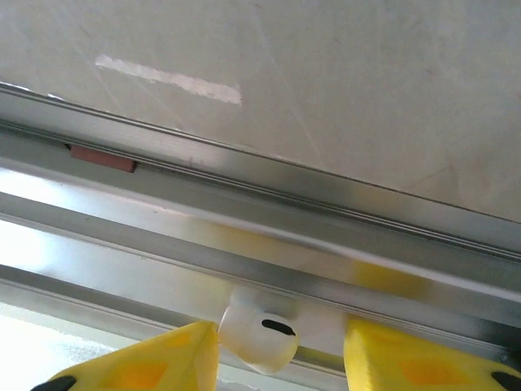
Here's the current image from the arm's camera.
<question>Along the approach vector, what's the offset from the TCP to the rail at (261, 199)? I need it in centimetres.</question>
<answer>0.7 centimetres</answer>
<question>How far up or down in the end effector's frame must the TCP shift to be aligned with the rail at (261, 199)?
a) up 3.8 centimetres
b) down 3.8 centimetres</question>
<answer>a</answer>
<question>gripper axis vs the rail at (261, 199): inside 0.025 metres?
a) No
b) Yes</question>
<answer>a</answer>
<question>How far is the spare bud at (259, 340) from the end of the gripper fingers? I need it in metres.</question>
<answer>0.006 metres</answer>
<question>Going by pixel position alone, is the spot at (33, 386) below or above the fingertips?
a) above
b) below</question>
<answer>b</answer>
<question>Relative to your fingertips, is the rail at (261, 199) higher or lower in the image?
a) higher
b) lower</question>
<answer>a</answer>
